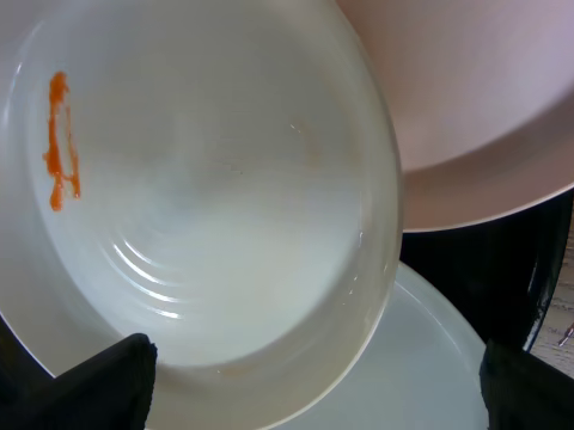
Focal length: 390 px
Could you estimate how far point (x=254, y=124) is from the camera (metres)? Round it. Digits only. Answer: 0.14
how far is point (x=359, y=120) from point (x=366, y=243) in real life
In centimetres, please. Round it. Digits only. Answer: 4
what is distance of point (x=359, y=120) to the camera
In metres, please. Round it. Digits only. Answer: 0.13
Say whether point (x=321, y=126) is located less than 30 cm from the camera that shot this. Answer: yes
